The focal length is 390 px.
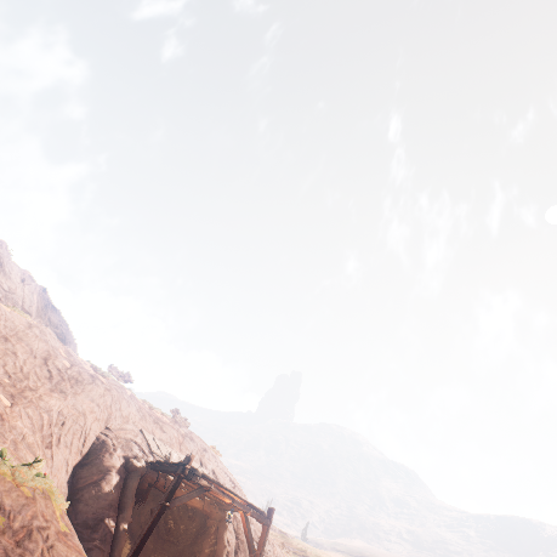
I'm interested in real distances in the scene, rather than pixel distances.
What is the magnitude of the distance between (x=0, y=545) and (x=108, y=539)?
648cm

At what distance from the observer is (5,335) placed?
14506mm

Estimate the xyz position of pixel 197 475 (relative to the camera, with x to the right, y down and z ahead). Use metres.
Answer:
(-2.59, 6.51, 12.43)

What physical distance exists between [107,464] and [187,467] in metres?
2.69

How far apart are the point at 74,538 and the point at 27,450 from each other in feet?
13.6

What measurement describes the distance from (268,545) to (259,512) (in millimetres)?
5470

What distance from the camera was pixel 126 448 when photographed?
1379 cm

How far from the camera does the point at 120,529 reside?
11.7 m

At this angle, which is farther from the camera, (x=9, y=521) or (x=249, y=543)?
(x=249, y=543)

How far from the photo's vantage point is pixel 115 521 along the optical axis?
1176cm

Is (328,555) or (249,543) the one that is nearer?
(249,543)

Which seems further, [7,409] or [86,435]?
[86,435]

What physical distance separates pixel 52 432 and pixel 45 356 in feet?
12.5

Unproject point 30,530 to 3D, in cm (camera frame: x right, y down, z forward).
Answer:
(-402, 420, 645)

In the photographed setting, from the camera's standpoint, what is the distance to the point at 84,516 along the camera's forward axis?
11.2m

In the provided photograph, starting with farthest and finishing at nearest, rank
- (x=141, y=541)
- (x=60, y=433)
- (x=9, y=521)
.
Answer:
(x=60, y=433), (x=141, y=541), (x=9, y=521)

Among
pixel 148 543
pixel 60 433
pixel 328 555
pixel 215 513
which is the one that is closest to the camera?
pixel 60 433

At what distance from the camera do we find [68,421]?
516 inches

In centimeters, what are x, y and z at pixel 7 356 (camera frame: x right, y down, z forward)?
(-891, 274, 1377)

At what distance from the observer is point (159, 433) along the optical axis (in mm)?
17409

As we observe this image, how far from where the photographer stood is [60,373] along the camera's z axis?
1480cm

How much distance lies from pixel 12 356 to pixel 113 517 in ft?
21.1

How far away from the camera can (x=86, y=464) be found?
12.7m
